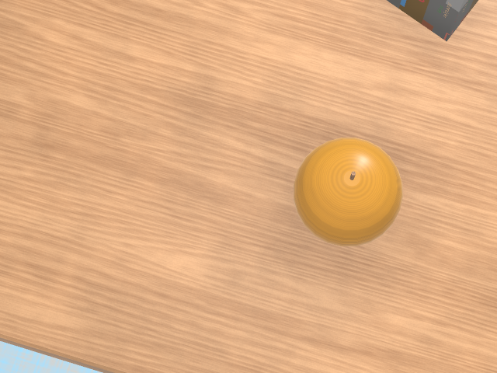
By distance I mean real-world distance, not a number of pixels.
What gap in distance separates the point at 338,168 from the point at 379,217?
3.8 centimetres

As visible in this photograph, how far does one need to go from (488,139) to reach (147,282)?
237mm

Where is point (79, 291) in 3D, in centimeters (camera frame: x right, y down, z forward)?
(-10.5, 6.5, 74.0)

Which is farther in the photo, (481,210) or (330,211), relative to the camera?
(481,210)

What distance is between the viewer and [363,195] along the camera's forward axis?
0.69 meters

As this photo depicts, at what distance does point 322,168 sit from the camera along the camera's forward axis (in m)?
0.70

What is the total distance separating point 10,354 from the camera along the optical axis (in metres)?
1.56

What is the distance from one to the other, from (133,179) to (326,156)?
132 millimetres

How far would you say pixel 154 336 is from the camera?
2.403 feet

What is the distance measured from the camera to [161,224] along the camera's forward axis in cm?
75.1

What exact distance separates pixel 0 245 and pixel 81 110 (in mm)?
101

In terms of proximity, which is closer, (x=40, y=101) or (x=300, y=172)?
(x=300, y=172)

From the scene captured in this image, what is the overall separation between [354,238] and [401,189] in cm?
4.2

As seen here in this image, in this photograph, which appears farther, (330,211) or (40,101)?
(40,101)

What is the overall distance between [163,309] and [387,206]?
0.504ft

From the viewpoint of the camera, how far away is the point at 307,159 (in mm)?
716

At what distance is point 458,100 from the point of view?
0.77 meters

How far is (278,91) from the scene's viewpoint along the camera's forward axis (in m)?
0.78

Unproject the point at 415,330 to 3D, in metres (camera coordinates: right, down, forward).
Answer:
(0.103, 0.089, 0.733)

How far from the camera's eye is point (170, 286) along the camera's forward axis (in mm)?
741

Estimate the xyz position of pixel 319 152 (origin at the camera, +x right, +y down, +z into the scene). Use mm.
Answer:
(42, -20, 711)
